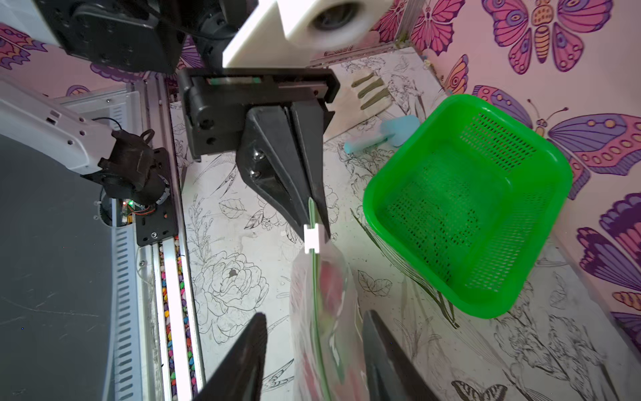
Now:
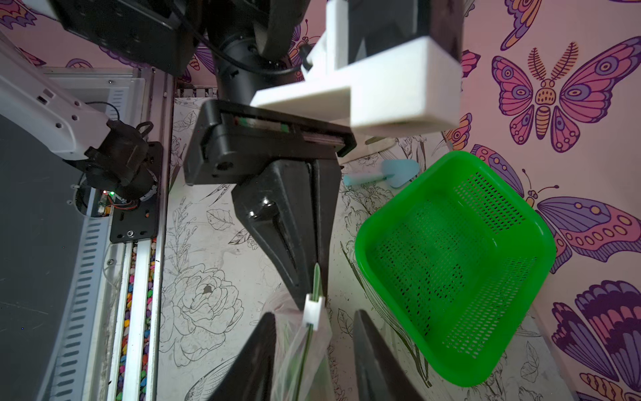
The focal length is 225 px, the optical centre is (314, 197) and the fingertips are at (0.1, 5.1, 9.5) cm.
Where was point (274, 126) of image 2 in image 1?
[245, 80]
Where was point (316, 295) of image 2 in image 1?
[314, 222]
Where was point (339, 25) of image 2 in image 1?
out of view
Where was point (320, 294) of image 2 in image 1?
[317, 222]
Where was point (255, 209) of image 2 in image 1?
[252, 165]
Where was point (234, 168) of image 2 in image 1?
[217, 126]
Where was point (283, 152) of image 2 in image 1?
[255, 100]
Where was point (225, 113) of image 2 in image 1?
[196, 76]
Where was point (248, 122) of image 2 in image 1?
[219, 81]
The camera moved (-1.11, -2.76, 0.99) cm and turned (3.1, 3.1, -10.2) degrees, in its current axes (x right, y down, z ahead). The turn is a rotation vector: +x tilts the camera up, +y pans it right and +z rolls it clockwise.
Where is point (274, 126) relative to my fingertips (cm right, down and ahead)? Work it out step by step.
Same point in image 1: (245, 80)
Lens distortion: small
Corrected for the turn = (245, 80) rotated by (-3.1, -3.1, 10.2) degrees = (254, 82)
Disparity in y = 82 - 126 = -44 px
Pixels from centre = 82 - 197 = -115 px
Depth = (focal length * move down - pixels from centre * move ahead) / disparity = (225 * (-2.76) - (-115) * 0.99) / (-44) = (-621 - (-113.85)) / (-44) = -507.15 / (-44) = 11.5 cm
Right of the camera ≈ -2.1 cm
Down from the camera ≈ -3.4 cm
Offset = (right, down, depth) - fingertips = (-2.1, -3.4, 11.5) - (0.1, 5.1, 9.5) = (-2.2, -8.5, 2.0) cm
Between the fingers? no
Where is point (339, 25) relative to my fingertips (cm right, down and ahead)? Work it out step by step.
Same point in image 1: out of view, so can't triangulate
Estimated depth ≈ 7.8 cm
Right of the camera ≈ 0.8 cm
Down from the camera ≈ -5.5 cm
Offset = (right, down, depth) - fingertips = (0.8, -5.5, 7.8) - (0.1, 5.1, 9.5) = (0.7, -10.6, -1.7) cm
Between the fingers? no
